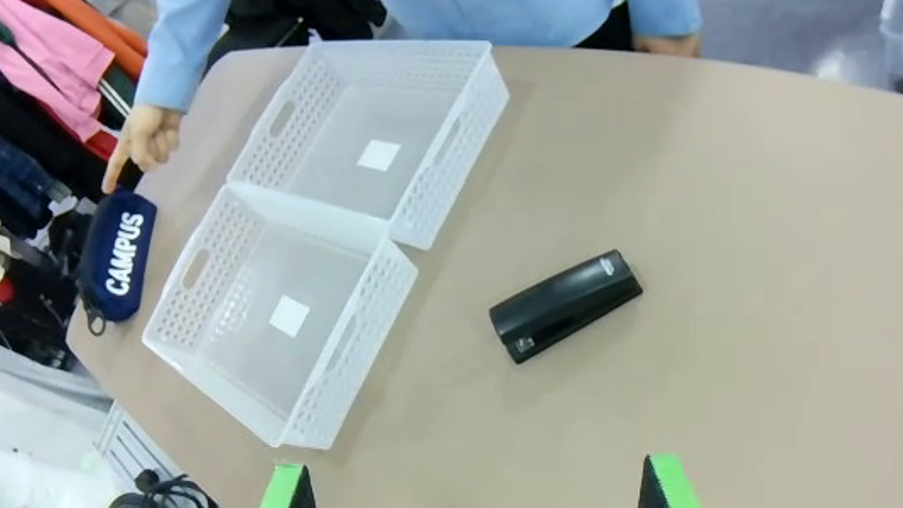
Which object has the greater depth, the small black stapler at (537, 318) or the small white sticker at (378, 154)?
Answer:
The small white sticker
